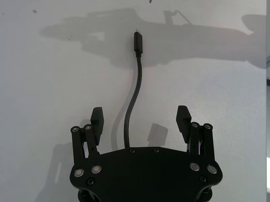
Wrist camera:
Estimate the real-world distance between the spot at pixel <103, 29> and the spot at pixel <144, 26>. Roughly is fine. It's about 61 mm.
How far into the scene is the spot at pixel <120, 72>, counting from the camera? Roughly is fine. Maybe 211 mm.
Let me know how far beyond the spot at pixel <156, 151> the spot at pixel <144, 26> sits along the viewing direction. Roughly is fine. The spot at pixel <144, 26> is farther by 133 mm.
